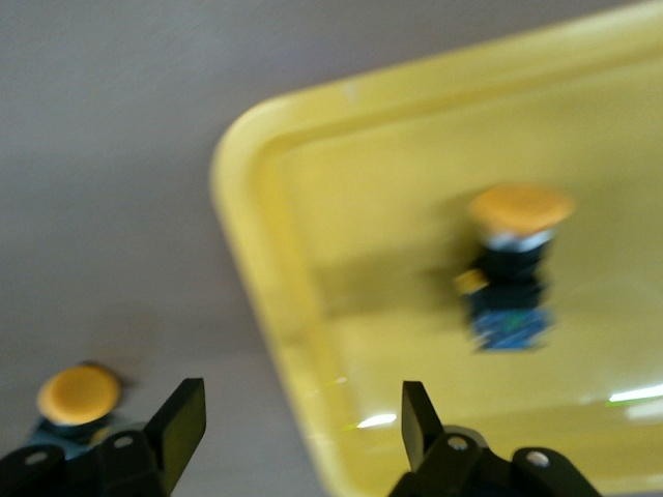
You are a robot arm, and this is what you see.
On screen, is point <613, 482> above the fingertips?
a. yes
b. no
b.

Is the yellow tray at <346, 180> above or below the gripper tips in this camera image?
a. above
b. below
a.

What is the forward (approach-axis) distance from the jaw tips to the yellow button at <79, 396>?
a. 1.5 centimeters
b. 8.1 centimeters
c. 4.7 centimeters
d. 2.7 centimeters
b.

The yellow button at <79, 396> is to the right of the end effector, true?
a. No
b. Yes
a.

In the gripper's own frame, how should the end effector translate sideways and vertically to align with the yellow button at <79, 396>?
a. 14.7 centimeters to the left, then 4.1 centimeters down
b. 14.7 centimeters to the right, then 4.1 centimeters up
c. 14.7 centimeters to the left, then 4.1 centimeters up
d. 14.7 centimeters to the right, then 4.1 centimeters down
a.

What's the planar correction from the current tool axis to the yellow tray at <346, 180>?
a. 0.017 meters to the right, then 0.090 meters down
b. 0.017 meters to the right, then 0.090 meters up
b.

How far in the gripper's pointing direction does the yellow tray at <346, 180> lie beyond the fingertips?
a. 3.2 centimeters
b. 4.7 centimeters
b.

